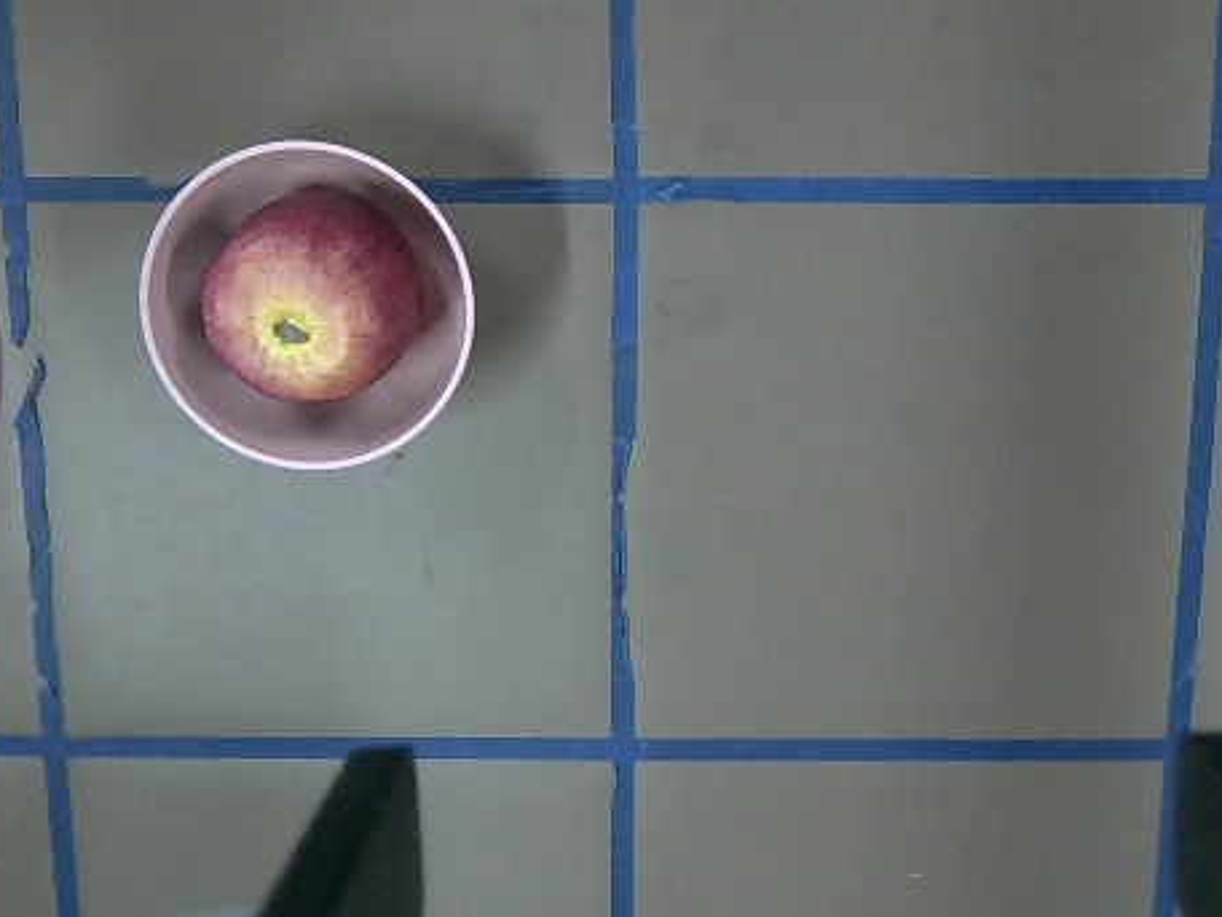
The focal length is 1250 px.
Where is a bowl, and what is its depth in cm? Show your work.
Position in the image: (290, 435)
Opposite edges: (140, 304), (472, 304)
Size in pixels = 472 - 140 = 332 px
True size ≈ 12.1 cm
Distance = focal length * true size / size in pixels = 1250 * 12.1 / 332 = 45.6 cm
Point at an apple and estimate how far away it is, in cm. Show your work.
Position in the image: (312, 282)
Opposite edges: (237, 374), (389, 223)
Size in pixels = sqrt((389 - 237)^2 + (374 - 223)^2) = 214 px
True size ≈ 7.7 cm
Distance = focal length * true size / size in pixels = 1250 * 7.7 / 214 = 45.0 cm
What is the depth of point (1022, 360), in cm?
50.9
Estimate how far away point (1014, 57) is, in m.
0.489
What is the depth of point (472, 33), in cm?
48.8
